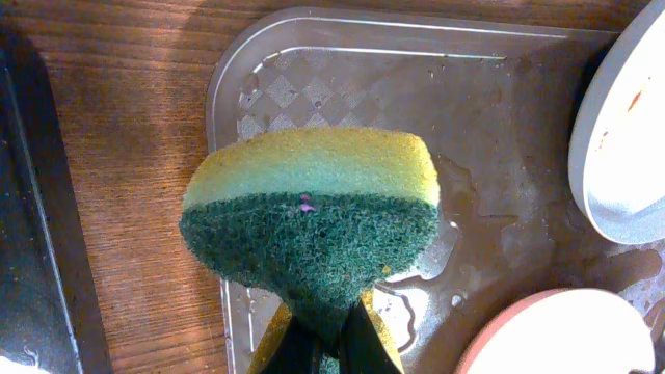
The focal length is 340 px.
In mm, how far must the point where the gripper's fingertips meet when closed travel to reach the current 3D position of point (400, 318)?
150

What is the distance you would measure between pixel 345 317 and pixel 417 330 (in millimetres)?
186

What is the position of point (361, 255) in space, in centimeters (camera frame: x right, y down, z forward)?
(0.6, 1.4, 6.9)

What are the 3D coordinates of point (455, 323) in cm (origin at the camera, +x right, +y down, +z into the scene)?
(8.9, 9.9, 24.5)

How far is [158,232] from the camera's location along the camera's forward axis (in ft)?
0.556

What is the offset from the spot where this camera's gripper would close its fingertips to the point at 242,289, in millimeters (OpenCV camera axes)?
(-50, 23, 94)

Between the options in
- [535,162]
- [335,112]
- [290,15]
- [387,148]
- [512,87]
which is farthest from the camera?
[535,162]

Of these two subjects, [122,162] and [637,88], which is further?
[637,88]

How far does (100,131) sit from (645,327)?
435 millimetres

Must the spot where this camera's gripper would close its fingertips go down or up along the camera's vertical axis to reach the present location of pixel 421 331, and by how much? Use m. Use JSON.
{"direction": "down", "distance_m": 0.068}

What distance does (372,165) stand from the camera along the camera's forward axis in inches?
2.70

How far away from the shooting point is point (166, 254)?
0.174 metres

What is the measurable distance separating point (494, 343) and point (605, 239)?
0.124 m

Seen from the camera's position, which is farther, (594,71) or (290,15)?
(594,71)

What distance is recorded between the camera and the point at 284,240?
0.067 metres

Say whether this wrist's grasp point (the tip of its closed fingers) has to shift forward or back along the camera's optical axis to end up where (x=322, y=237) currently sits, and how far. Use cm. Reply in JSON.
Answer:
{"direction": "back", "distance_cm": 2.9}

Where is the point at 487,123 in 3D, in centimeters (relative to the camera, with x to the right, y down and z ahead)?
(9.3, -3.9, 20.3)

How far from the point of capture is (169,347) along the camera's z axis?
0.189m

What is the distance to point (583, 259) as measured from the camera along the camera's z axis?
0.264 meters

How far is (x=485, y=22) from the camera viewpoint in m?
0.182

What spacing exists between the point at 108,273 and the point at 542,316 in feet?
0.971

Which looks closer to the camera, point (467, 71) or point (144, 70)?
point (144, 70)

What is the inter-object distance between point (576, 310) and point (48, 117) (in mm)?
367

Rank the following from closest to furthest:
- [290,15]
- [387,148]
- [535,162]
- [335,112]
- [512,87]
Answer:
[387,148] → [290,15] → [335,112] → [512,87] → [535,162]

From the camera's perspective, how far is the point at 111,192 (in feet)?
0.521

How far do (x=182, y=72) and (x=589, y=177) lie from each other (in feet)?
0.787

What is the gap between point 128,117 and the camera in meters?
0.152
